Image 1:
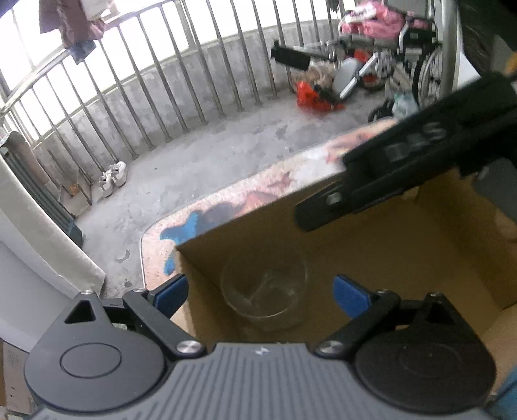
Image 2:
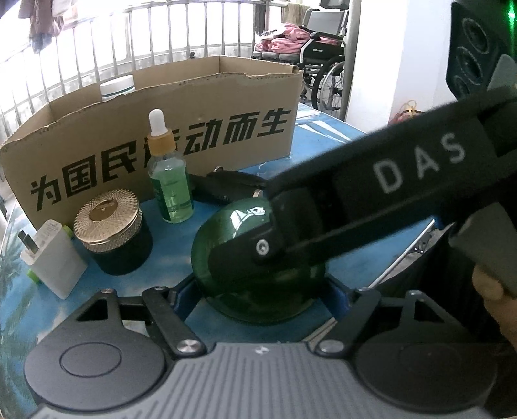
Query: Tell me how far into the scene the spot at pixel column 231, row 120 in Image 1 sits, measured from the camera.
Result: 160 centimetres
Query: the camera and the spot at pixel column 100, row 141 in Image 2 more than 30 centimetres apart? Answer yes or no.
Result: No
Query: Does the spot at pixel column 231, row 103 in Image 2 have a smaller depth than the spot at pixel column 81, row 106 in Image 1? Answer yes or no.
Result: Yes
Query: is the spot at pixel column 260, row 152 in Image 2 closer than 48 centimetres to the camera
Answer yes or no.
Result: Yes
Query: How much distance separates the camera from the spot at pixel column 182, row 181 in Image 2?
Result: 19 centimetres
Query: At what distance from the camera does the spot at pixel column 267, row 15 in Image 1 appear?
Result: 123 centimetres
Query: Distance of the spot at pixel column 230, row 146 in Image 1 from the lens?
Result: 139 centimetres
